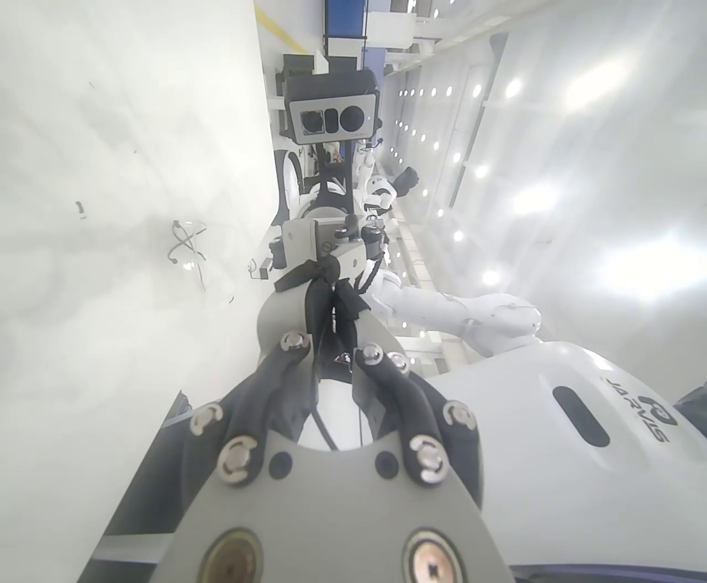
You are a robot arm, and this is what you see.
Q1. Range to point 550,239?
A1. 3.629 metres

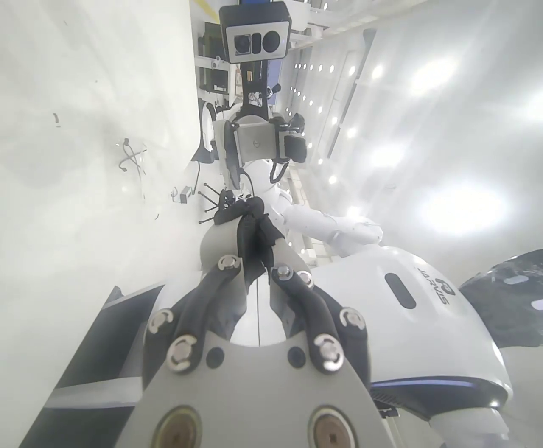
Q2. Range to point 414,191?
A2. 3.650 metres

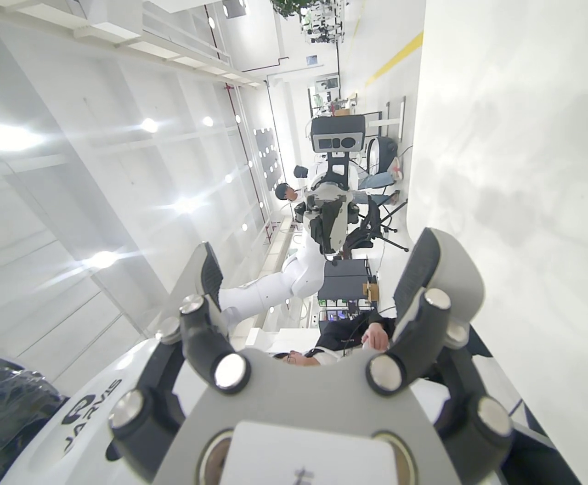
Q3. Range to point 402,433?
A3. 0.047 metres

